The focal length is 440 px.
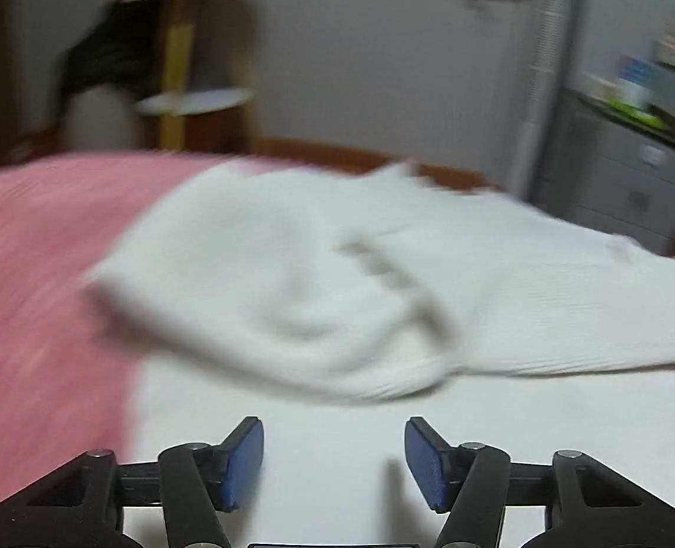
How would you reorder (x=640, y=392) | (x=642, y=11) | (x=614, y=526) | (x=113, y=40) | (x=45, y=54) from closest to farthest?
(x=614, y=526), (x=640, y=392), (x=642, y=11), (x=113, y=40), (x=45, y=54)

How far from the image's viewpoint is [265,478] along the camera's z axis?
0.164 m

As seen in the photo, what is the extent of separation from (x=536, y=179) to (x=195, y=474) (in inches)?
57.99

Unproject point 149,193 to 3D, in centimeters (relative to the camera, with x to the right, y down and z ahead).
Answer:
(-15.8, -7.1, 34.5)

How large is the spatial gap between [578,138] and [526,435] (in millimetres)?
1301

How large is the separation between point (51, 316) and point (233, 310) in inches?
4.84

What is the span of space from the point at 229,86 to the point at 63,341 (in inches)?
62.68

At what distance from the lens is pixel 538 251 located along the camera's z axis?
0.330 metres

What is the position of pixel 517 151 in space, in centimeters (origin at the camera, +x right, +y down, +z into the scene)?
(59.5, -41.8, 134.6)

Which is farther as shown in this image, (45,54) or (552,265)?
(45,54)

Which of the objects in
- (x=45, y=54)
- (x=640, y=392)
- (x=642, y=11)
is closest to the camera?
(x=640, y=392)

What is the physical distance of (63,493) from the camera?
73 mm

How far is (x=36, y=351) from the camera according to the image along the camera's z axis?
207mm

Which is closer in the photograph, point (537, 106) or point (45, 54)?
point (537, 106)

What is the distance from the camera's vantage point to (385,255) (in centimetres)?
29.6

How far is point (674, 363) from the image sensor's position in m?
0.234

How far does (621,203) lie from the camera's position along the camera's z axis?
3.677ft

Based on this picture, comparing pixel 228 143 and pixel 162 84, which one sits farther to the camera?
pixel 228 143

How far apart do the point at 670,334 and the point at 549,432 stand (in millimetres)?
160

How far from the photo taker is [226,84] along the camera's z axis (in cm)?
158.4

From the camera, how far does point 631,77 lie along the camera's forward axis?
1.161 metres

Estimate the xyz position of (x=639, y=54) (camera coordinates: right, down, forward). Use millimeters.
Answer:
(1059, -812, 1141)

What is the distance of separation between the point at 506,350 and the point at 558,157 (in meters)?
1.346
